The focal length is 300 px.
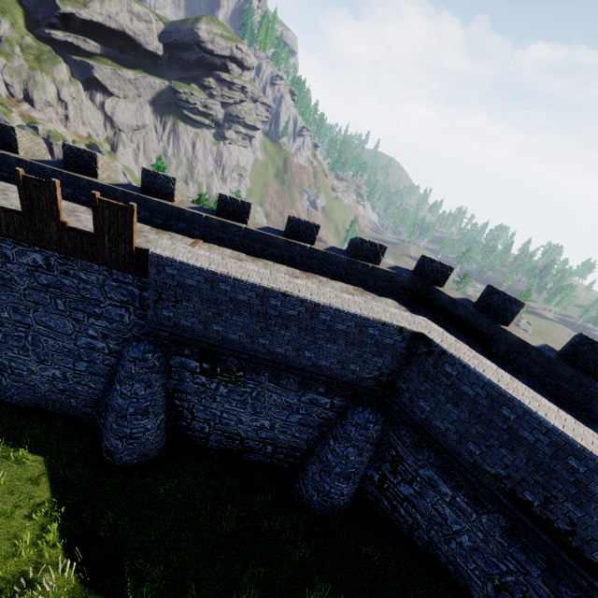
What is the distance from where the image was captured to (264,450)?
13.0 metres

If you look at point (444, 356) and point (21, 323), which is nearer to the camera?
point (444, 356)

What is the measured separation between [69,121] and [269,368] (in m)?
79.1

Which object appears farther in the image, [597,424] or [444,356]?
[597,424]

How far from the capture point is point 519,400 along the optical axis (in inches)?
285

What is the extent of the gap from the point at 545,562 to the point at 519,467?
111 inches

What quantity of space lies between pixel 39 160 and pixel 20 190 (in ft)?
16.1

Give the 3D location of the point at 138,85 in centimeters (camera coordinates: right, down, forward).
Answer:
(-3855, -5137, 7194)

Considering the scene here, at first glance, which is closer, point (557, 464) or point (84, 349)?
point (557, 464)

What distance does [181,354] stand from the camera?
1068 cm

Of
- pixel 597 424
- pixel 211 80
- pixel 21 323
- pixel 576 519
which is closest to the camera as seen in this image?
pixel 576 519

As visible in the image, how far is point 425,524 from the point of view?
10.2 m

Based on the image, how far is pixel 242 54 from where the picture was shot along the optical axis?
77875 millimetres

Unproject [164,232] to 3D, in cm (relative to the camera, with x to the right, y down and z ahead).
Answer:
(-533, -265, 1188)

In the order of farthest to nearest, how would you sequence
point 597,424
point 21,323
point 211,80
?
point 211,80 → point 21,323 → point 597,424

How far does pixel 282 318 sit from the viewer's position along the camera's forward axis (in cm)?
895

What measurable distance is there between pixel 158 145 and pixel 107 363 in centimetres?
8397

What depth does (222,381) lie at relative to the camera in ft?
36.6

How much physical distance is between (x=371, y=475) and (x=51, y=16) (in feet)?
324

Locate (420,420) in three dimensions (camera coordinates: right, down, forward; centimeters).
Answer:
(376, 376, 921)

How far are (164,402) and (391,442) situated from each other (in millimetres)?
8559

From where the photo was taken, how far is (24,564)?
846cm

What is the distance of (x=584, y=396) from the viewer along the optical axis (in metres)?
9.37
